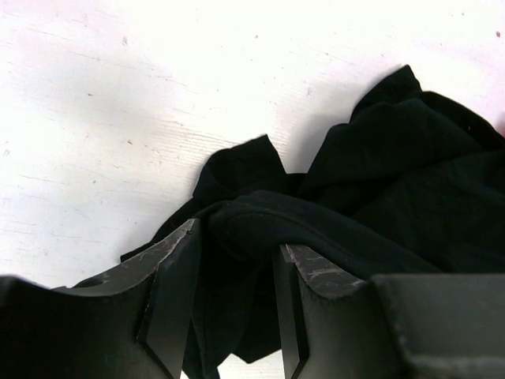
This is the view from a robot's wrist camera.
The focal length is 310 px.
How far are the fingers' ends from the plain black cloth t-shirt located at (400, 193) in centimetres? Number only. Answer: 16.5
